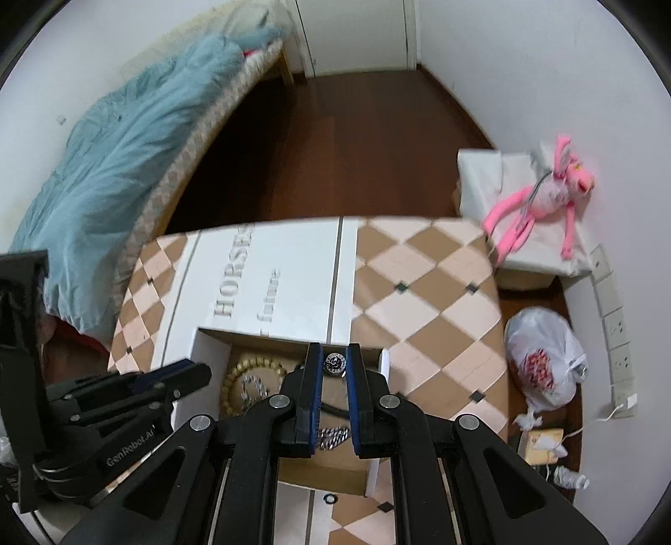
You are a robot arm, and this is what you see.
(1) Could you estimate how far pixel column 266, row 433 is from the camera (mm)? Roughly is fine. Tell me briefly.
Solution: I'd estimate 61 mm.
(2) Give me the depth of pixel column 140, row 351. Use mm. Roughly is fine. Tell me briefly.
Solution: 294 mm or so.
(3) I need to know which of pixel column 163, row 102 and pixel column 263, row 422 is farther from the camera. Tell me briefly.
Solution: The farther one is pixel column 163, row 102.
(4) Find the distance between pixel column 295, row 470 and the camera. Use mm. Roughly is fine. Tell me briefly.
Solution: Looks like 187 mm.
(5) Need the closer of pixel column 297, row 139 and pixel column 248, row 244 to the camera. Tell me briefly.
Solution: pixel column 248, row 244
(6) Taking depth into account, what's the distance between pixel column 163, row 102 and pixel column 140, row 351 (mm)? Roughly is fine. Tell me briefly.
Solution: It's about 704 mm.
